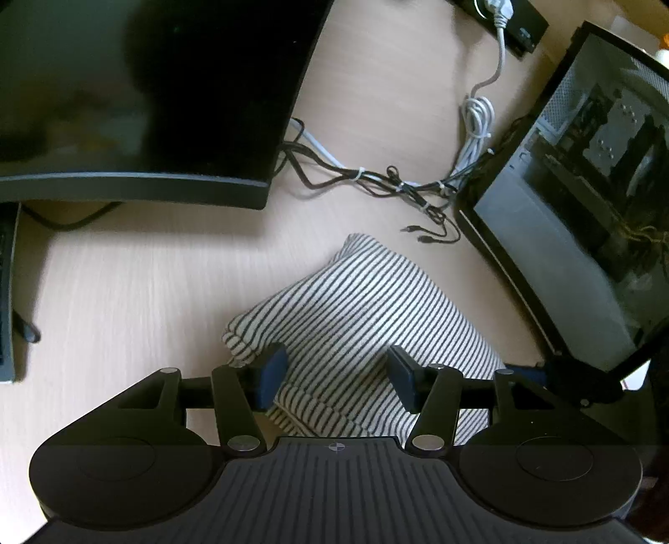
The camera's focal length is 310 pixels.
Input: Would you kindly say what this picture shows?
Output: The picture shows a black gripper with its two fingers over a striped cloth on a desk with computer equipment.
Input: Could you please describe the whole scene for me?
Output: A black gripper reaches over a pale wood-grain surface towards a crumpled striped cloth. Around the cloth are a dark screen, a bundle of cables and a black computer case with a see-through side panel.
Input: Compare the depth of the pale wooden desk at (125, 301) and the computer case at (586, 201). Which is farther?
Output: The computer case.
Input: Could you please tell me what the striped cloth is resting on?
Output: A pale wooden desk
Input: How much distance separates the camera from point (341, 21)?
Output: About 25.5 cm.
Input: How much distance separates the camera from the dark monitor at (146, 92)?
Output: About 9.8 cm.
